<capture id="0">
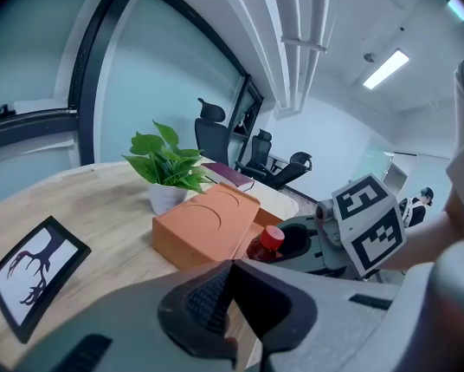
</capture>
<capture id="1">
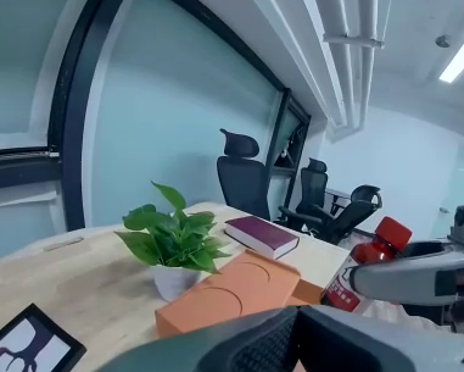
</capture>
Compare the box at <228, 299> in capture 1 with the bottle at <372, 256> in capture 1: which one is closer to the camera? The bottle
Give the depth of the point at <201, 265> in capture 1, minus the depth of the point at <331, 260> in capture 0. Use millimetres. 181 mm
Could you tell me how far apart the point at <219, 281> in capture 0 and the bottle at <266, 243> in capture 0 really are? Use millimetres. 97 mm
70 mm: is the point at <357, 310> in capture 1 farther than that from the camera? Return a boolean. True
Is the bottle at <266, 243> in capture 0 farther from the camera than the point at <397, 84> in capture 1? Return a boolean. False
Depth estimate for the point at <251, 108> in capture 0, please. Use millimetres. 2504 mm
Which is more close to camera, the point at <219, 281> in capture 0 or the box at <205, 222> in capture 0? The point at <219, 281> in capture 0
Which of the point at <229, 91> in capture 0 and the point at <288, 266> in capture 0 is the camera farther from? The point at <229, 91> in capture 0
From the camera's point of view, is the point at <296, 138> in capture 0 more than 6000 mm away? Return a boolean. False
